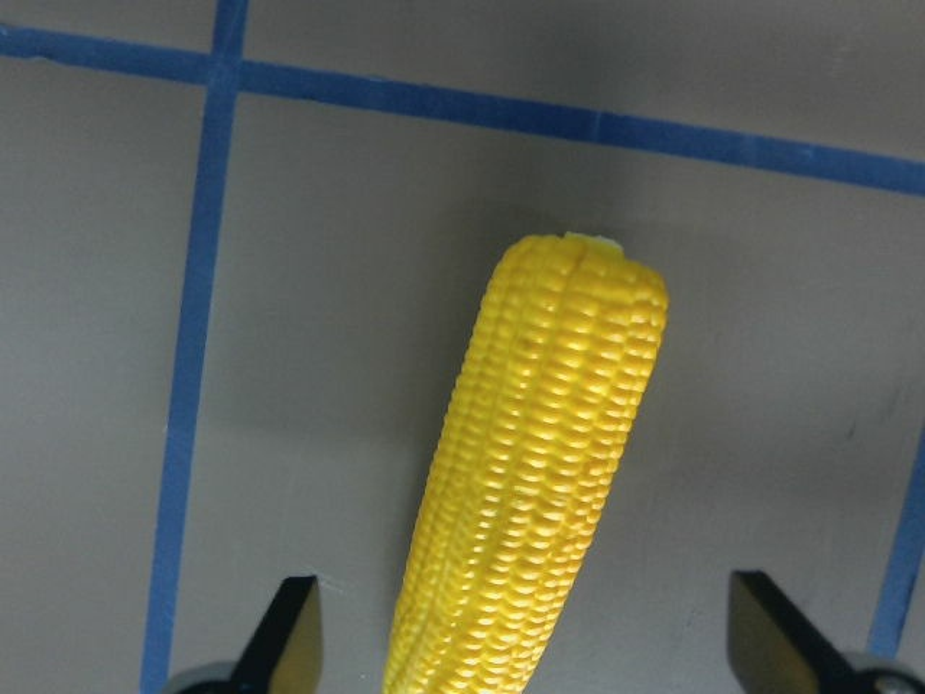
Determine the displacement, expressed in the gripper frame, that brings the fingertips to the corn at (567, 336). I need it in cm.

right: 1.2 cm, up: 6.0 cm and forward: 0.9 cm

